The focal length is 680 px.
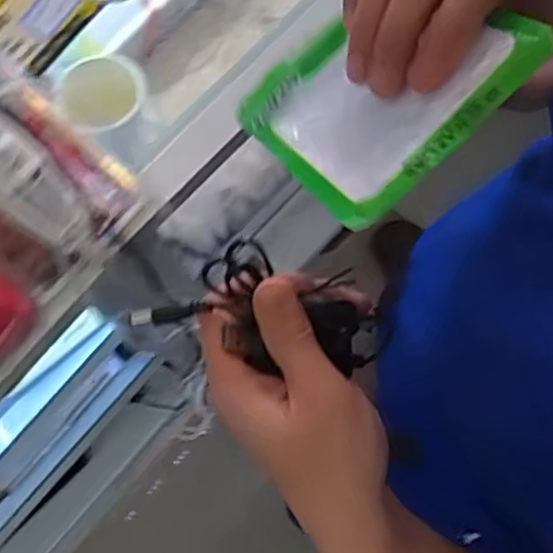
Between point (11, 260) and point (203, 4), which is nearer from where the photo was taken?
point (11, 260)

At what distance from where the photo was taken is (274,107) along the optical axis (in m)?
0.340

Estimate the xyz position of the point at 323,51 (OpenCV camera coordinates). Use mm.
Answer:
(24, -113, 343)

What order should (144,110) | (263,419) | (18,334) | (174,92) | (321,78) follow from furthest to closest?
(174,92) → (144,110) → (18,334) → (321,78) → (263,419)

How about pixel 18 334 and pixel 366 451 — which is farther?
pixel 18 334

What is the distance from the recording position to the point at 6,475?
86.3 centimetres

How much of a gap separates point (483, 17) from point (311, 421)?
17.7 cm

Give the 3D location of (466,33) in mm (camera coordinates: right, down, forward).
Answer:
(73, -93, 262)

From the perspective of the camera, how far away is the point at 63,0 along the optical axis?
0.447 metres

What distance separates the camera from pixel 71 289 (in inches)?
15.97

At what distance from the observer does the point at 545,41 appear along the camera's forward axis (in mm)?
248

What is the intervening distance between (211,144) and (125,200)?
0.209 ft

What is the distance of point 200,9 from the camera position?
0.697 m

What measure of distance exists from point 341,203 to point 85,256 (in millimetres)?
195

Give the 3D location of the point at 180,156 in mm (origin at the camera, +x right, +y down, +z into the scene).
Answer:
(-60, -75, 420)

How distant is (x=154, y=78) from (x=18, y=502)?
576 mm

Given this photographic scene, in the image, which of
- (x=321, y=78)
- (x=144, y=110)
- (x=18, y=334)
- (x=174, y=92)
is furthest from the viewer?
(x=174, y=92)

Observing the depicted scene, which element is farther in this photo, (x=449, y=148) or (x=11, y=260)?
(x=11, y=260)

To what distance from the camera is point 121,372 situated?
858 mm

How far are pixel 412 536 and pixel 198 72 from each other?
515mm

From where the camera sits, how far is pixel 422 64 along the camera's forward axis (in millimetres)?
272

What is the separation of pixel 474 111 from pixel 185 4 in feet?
1.688

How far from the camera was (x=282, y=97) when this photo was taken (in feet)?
1.110
